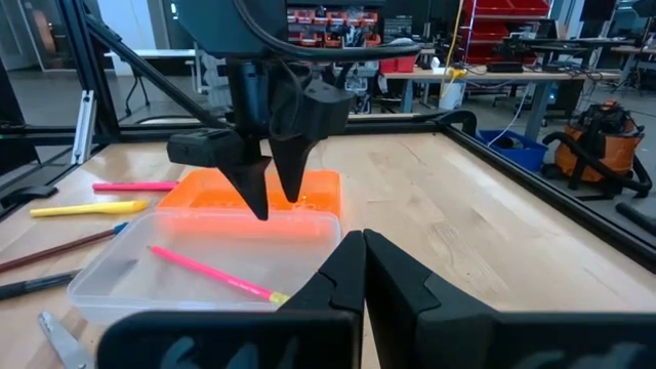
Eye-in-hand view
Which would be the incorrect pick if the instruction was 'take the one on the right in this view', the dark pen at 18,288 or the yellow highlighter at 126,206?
the dark pen

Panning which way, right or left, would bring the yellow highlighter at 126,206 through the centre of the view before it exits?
left

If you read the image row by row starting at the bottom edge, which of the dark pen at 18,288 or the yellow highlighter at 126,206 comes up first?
the dark pen

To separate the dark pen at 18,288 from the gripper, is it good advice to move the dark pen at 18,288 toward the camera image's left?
yes

